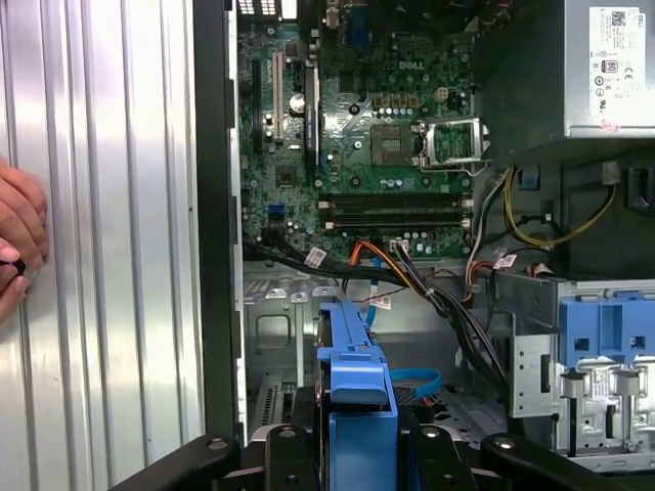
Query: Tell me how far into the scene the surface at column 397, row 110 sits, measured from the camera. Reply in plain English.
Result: In this image, the depth of the surface at column 397, row 110 is roughly 0.418m.
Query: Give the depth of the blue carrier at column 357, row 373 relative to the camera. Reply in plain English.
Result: From the lens, the blue carrier at column 357, row 373 is about 0.132m away.
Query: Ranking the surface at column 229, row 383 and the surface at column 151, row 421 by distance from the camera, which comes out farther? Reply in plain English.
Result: Measured from the camera, the farther of the surface at column 229, row 383 and the surface at column 151, row 421 is the surface at column 151, row 421.
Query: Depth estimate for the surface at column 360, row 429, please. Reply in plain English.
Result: The image puts the surface at column 360, row 429 at a depth of 0.127m.
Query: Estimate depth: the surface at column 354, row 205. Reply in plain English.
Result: The camera is separated from the surface at column 354, row 205 by 0.418m.
